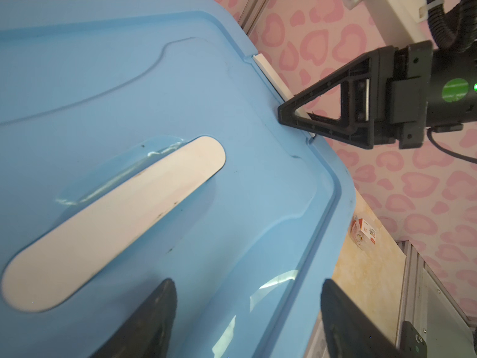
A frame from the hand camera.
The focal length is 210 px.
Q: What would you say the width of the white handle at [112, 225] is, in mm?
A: 24 millimetres
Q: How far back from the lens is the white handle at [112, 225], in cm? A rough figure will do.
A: 9 centimetres
